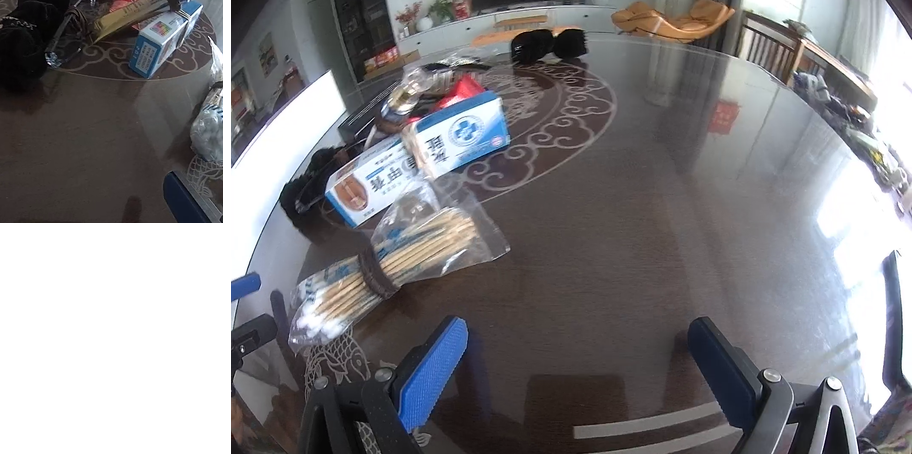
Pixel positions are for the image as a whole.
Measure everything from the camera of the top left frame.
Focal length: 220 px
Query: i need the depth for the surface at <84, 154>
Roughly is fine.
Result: Around 14 cm.
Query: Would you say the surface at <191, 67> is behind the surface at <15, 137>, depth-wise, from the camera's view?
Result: Yes.
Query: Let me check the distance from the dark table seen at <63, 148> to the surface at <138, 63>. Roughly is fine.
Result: Around 10 cm.
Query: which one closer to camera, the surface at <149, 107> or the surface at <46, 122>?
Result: The surface at <46, 122>.
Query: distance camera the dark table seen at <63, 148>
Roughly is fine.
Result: Around 14 cm.
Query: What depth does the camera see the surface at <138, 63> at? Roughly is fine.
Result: Around 19 cm.
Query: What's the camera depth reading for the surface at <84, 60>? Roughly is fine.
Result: Around 19 cm.
